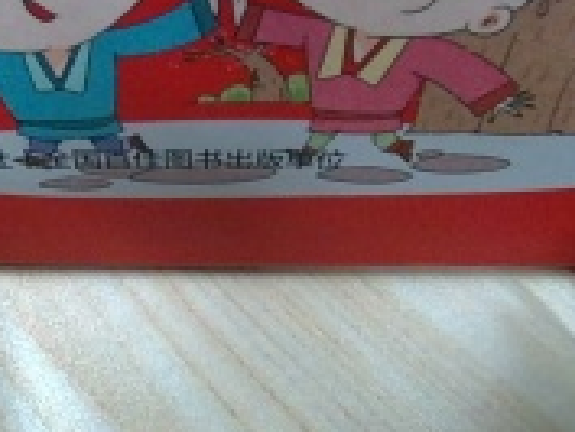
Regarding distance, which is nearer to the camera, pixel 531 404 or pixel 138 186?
pixel 138 186

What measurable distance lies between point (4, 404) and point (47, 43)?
0.163 feet

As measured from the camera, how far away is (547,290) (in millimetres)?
99

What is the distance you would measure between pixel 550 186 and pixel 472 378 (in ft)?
0.096

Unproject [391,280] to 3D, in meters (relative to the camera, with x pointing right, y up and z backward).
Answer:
(0.013, -0.008, -0.096)

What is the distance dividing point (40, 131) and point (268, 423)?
47 millimetres

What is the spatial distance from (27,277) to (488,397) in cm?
6.1

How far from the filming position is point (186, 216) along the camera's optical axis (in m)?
0.081

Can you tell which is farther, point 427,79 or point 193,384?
point 193,384

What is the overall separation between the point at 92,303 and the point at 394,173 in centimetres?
4.0

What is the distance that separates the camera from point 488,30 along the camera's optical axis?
0.213ft

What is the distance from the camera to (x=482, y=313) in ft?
0.327

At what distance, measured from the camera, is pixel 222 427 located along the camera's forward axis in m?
0.090

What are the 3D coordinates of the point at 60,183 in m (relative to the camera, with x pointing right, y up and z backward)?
(-0.025, 0.004, -0.075)

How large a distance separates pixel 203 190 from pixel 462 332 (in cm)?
4.4

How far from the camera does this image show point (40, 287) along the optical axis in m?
0.086

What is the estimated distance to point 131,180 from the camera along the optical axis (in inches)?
2.98

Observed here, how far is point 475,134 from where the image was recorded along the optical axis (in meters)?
0.075

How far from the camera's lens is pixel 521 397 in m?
0.098

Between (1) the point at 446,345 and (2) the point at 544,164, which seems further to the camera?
(1) the point at 446,345

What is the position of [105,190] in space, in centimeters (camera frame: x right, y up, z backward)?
(-2.0, 0.3, -7.7)
